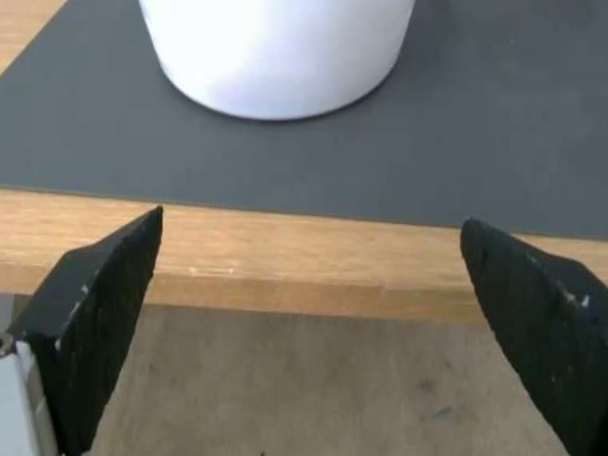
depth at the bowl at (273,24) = 20 centimetres.
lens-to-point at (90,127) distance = 25 centimetres.
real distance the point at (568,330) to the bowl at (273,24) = 17 centimetres.
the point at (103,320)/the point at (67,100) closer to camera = The point at (103,320).
